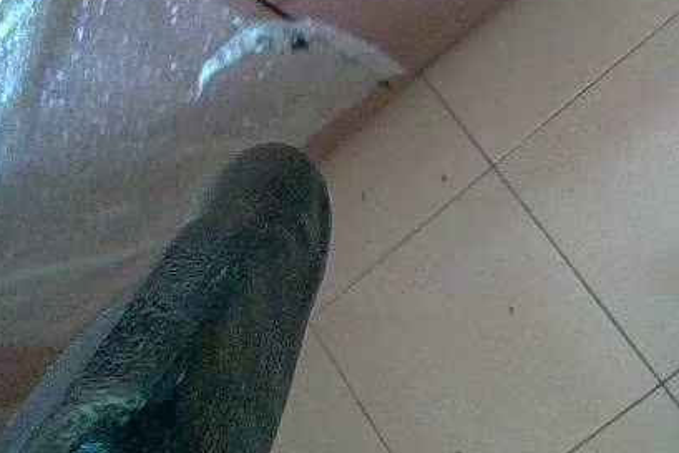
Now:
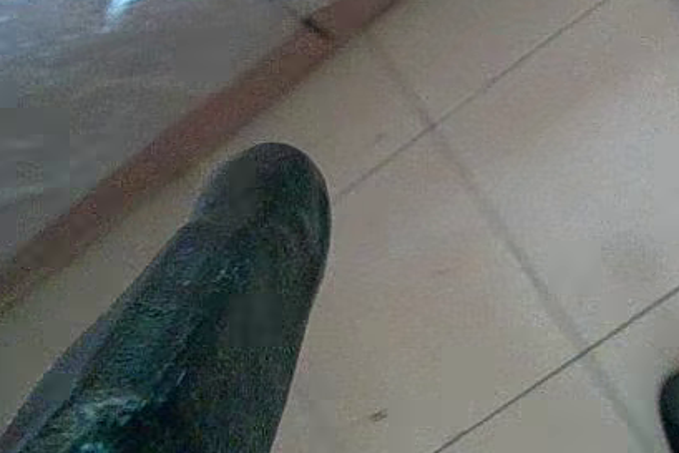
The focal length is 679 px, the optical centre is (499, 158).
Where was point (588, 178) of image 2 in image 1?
[654, 208]
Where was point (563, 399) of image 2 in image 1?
[645, 430]
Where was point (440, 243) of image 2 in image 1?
[511, 280]
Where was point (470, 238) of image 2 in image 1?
[540, 273]
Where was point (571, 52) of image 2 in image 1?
[628, 84]
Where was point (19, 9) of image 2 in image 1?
[121, 88]
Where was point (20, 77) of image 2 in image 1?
[119, 150]
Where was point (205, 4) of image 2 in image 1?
[282, 67]
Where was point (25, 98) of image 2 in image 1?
[122, 169]
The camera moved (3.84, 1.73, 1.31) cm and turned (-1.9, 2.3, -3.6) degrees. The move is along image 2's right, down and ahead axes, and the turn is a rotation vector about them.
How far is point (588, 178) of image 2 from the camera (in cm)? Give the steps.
In image 1: (654, 208)
Lens distortion: small
Without the rotation = (654, 208) rotated by (1.9, -2.3, 3.6) degrees = (623, 194)
Disparity in x = 623 - 588 = 35 px
Pixels from centre = 623 - 499 = 124 px
Depth = (focal length * move right - pixels from centre * move ahead) / disparity = (679 * 3.84 - 124 * 1.31) / 35 = (2607.36 - 162.44) / 35 = 2444.92 / 35 = 69.9 cm
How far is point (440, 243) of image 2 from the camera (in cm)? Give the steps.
In image 1: (511, 280)
Lens distortion: small
Without the rotation = (511, 280) rotated by (1.9, -2.3, 3.6) degrees = (477, 257)
Disparity in x = 477 - 440 = 37 px
Pixels from centre = 477 - 499 = -22 px
Depth = (focal length * move right - pixels from centre * move ahead) / disparity = (679 * 3.84 - (-22) * 1.31) / 37 = (2607.36 - (-28.82)) / 37 = 2636.18 / 37 = 71.2 cm
